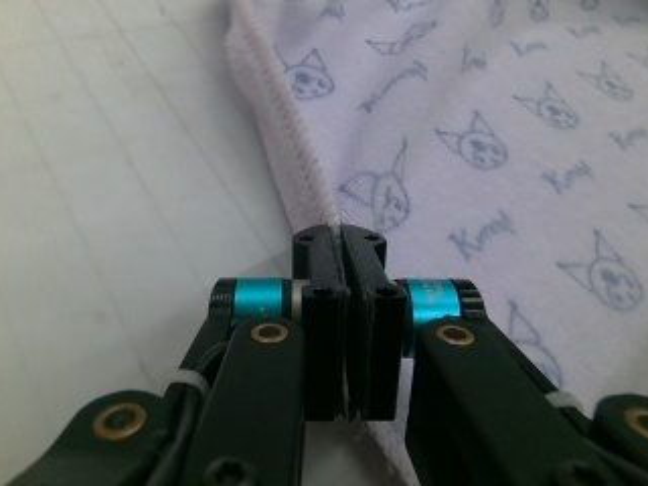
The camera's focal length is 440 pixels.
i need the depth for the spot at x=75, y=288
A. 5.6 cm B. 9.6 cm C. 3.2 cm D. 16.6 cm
B
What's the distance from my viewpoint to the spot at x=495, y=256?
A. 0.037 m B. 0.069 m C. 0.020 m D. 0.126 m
D
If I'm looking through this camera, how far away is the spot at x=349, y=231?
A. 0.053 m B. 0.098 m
B
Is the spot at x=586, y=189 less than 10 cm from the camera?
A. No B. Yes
A
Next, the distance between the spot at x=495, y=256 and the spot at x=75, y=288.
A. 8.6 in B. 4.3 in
B
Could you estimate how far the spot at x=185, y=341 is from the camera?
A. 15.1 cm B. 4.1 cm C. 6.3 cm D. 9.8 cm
D
